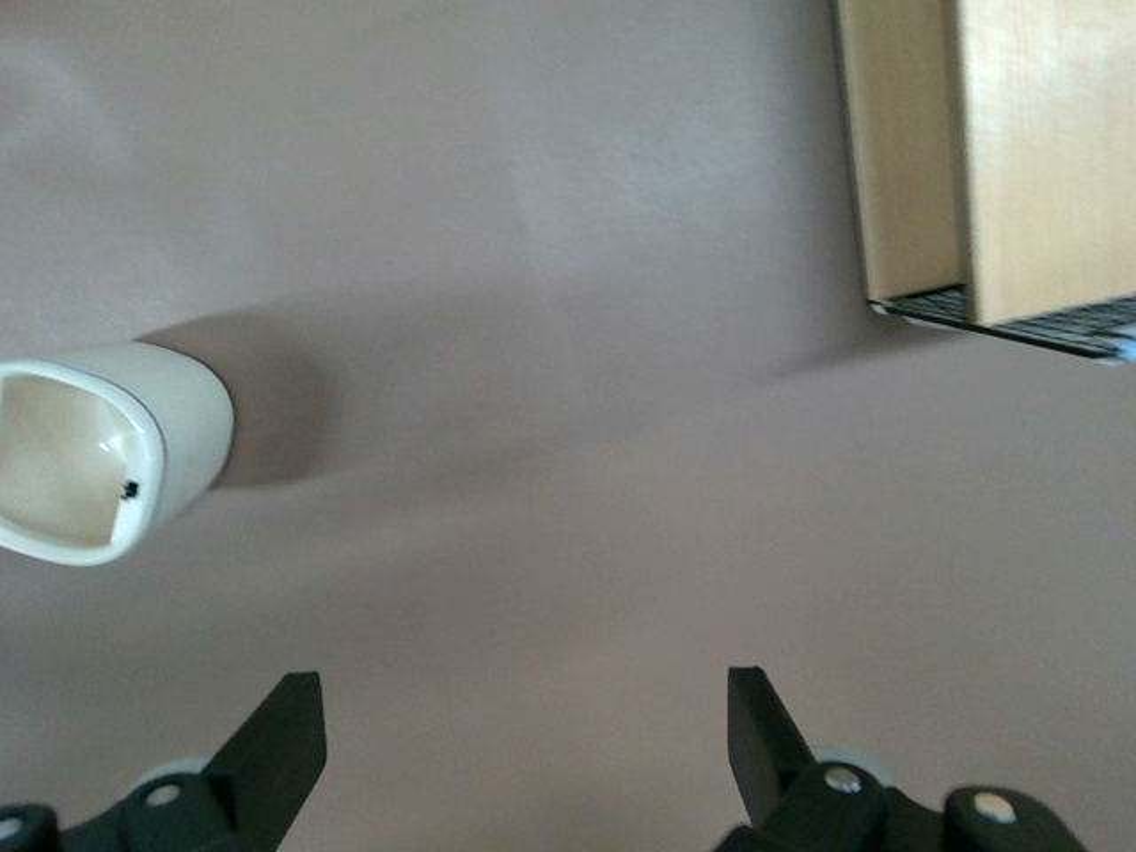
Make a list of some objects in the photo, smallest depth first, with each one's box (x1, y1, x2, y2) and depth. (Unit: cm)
light wooden box: [836, 0, 1136, 360]; 36.3 cm
white ceramic cup: [0, 343, 234, 566]; 51.3 cm

